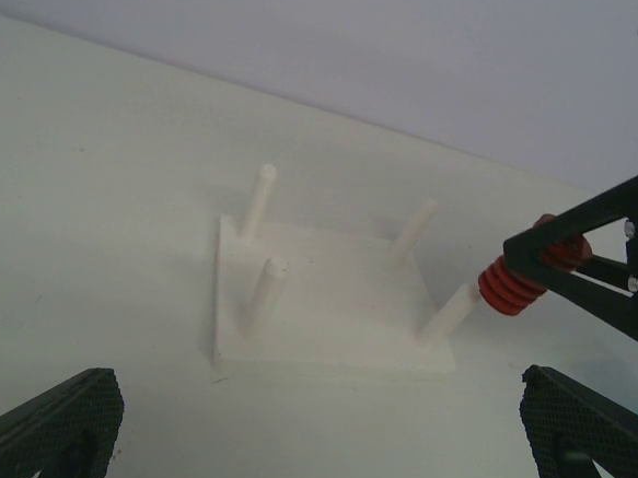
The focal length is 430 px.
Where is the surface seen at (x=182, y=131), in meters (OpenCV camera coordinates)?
(-0.126, -0.099, 0.394)

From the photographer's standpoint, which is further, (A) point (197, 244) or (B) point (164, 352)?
(A) point (197, 244)

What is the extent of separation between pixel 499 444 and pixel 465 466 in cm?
3.3

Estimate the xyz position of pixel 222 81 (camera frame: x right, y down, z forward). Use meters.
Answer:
(-0.111, -0.181, 0.492)

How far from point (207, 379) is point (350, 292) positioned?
11.4 cm

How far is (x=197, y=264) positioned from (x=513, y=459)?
9.28 inches

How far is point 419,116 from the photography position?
539mm

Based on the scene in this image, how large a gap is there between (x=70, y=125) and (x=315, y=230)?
0.721ft

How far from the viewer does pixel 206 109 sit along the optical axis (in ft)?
1.43

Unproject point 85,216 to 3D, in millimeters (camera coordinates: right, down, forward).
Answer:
(-157, -16, 286)

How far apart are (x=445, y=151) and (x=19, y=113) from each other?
46.1 cm

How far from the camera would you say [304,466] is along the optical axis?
8.52 inches

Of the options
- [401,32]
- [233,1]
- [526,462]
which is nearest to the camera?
[526,462]

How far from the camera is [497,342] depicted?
331 millimetres

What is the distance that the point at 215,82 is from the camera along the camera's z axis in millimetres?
486

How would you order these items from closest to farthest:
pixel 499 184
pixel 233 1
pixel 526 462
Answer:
pixel 526 462 < pixel 233 1 < pixel 499 184

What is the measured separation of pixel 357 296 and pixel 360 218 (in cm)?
10.8

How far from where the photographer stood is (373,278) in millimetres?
318

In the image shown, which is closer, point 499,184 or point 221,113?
point 221,113

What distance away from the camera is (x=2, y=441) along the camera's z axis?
0.07 meters

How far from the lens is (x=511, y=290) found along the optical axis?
0.21m

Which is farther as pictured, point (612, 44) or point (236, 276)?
point (612, 44)

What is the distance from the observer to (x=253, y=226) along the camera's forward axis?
295 millimetres
